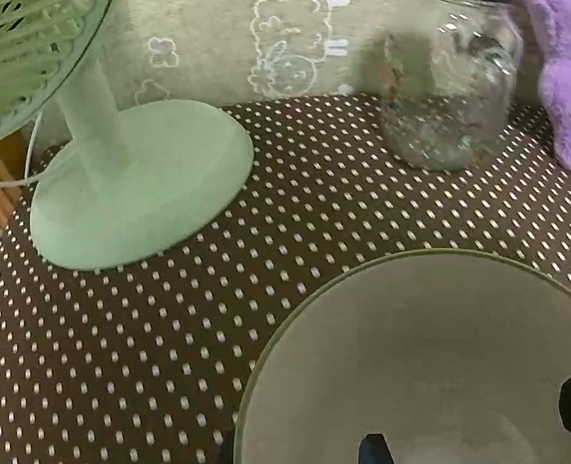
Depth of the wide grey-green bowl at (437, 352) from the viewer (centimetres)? 12.5 cm.
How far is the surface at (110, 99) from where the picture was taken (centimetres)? 23.6 cm.
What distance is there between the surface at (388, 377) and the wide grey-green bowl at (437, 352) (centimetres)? 1.9 cm.
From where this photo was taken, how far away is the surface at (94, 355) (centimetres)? 19.1 cm.
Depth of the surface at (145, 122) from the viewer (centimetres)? 29.5 cm.
